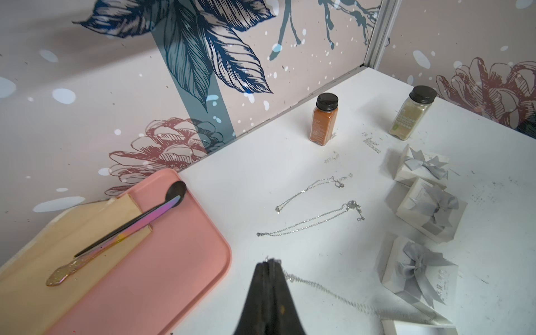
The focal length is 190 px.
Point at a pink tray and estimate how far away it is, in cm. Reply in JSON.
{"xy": [162, 246], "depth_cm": 33.1}
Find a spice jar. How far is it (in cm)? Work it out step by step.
Position in the image: (323, 119)
Edges: (317, 143), (330, 93)
Size in pixels = √((330 - 317)² + (143 - 93)²) = 52 px
Actual size ≈ 10.9 cm
Distance from the camera = focal length × actual size / size in pixels = 190 × 10.9 / 52 = 39.8 cm
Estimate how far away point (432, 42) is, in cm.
53.8
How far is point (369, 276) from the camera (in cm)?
28.5
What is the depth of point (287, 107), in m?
0.578
